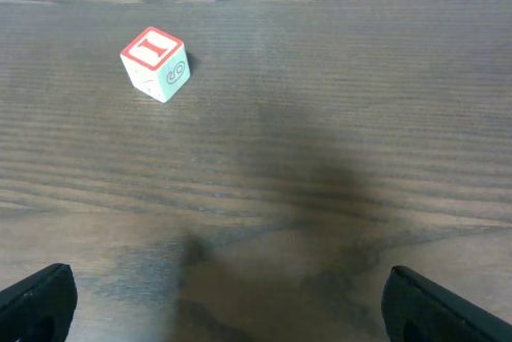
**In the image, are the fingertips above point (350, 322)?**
Yes.

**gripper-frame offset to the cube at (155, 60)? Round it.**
Move the gripper 0.04 m left, 0.04 m up and 0.14 m forward.

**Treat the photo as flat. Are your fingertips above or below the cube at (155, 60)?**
In the photo, the fingertips are below the cube at (155, 60).

